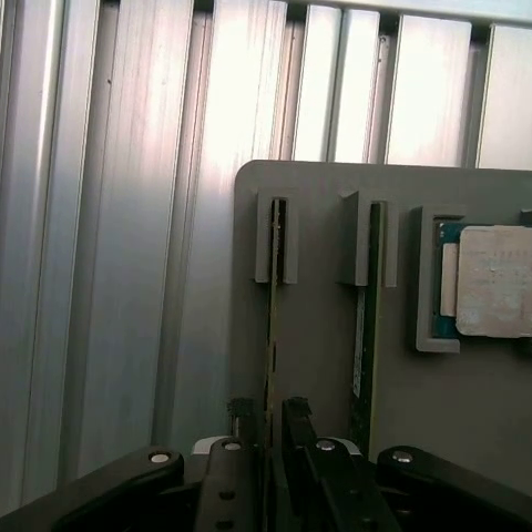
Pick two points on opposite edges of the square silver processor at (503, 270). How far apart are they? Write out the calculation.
Real size ≈ 4.3 cm
Endpoints: (503, 226), (503, 337)
Size in pixels = 337 − 226 = 111 px
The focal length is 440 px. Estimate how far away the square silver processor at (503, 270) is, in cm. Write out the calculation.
Distance from the camera = focal length × real size / size in pixels = 440 × 4.3 / 111 = 17.0 cm
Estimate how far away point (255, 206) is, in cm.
18.0
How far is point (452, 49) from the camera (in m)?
0.19
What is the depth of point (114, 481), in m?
0.09
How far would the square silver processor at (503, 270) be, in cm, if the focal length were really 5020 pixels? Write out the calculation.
Distance from the camera = focal length × real size / size in pixels = 5020 × 4.3 / 111 = 194.5 cm
